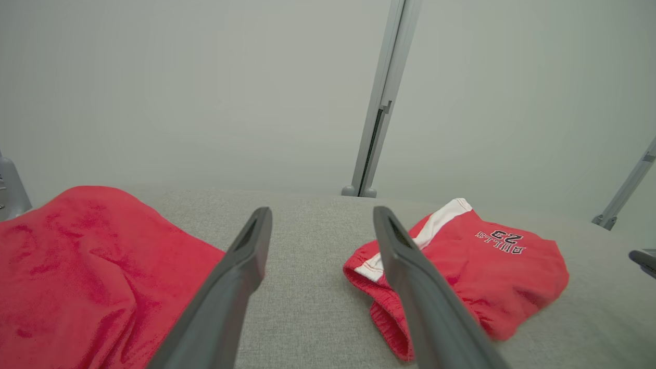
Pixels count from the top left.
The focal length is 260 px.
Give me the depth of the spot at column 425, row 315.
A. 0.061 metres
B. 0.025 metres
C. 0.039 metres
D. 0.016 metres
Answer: A
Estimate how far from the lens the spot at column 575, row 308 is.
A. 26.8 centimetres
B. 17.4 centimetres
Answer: A
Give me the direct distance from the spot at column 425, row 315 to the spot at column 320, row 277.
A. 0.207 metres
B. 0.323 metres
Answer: A
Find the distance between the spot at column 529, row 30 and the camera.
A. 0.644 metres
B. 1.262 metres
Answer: A
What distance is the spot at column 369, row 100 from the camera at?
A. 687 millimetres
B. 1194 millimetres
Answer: A
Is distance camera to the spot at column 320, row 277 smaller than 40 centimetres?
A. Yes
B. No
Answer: A
